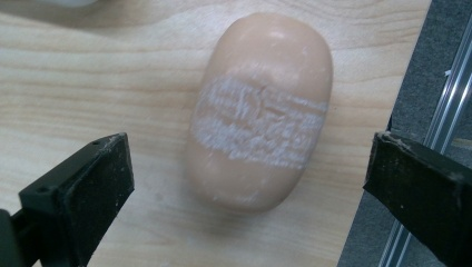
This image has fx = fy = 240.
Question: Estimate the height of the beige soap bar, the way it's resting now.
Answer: 2.7 centimeters

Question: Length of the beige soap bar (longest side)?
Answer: 8.8 centimeters

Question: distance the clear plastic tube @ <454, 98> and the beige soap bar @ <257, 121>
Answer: 97.5 centimeters

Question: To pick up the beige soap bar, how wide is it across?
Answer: 5.4 centimeters

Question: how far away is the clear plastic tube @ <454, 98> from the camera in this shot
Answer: 77.3 centimeters

